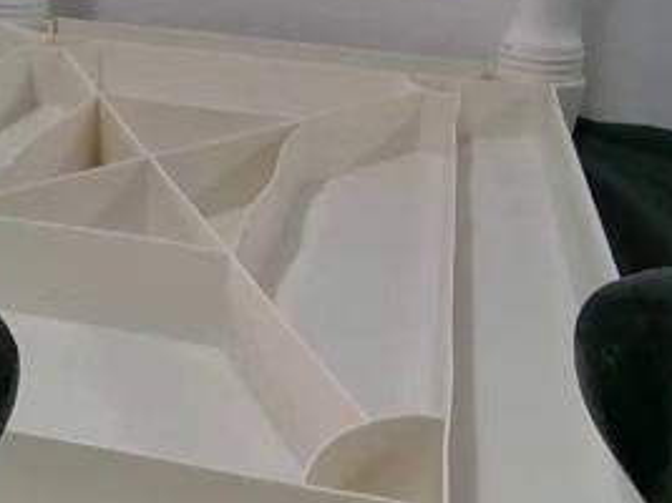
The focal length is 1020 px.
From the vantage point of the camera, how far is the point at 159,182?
1.222 ft

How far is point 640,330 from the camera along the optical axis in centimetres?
9.7

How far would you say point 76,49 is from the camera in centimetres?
61.6

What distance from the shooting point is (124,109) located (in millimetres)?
520

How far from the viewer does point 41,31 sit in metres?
0.645

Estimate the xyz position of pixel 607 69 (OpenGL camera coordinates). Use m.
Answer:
(0.160, 0.109, -0.629)

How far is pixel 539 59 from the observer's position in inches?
24.31

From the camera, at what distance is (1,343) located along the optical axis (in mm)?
97

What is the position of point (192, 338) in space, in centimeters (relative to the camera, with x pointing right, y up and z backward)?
(-4.7, -2.8, -32.6)

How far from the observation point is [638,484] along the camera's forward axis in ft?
0.332

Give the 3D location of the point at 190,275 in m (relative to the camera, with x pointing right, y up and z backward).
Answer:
(-0.046, -0.007, -0.317)

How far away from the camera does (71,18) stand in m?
0.676

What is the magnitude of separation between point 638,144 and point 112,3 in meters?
0.348
